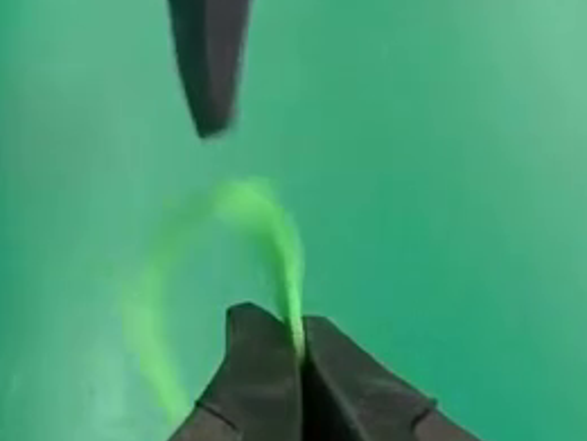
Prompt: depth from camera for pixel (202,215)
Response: roughly 30.2 centimeters

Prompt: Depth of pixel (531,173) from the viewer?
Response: roughly 40.0 centimeters

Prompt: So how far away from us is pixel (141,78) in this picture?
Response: roughly 31.3 centimeters

